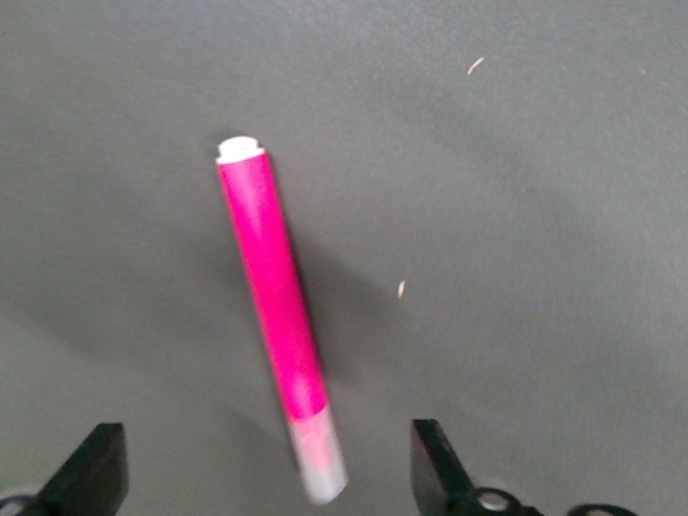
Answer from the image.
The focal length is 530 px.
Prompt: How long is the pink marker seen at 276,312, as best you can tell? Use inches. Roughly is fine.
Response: 5 in

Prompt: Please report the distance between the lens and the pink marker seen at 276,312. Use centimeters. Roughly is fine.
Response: 17 cm

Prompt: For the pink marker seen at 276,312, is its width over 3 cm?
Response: no

